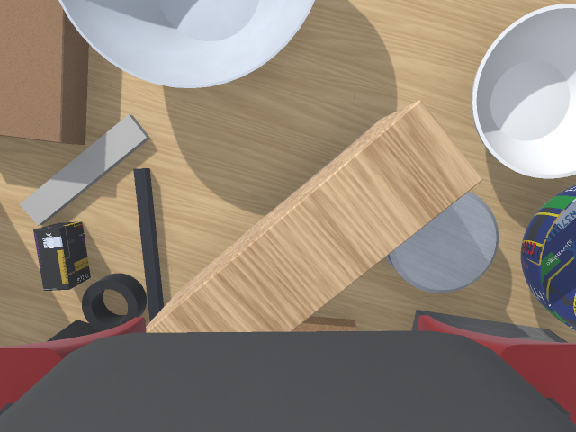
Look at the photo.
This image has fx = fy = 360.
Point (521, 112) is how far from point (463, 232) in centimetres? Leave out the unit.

11.1

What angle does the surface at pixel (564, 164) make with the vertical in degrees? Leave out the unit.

33

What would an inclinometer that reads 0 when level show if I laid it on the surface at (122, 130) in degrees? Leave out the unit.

0

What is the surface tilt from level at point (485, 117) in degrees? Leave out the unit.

42

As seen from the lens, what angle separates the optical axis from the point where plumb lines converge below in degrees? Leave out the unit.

9

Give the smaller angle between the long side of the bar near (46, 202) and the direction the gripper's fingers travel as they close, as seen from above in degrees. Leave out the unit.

37

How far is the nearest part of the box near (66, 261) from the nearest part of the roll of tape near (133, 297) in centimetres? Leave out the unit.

0.8

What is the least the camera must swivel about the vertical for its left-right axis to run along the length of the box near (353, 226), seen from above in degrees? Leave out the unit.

41

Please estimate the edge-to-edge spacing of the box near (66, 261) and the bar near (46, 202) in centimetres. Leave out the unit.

0.7

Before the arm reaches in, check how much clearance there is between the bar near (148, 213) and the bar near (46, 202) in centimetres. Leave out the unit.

1.4

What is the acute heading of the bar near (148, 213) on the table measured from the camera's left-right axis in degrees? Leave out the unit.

87

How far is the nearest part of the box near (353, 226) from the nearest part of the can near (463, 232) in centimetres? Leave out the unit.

0.5

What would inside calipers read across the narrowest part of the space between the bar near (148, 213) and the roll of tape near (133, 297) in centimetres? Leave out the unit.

0.6

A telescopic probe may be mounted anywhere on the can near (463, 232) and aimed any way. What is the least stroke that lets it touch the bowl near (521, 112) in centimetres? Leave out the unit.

2.8

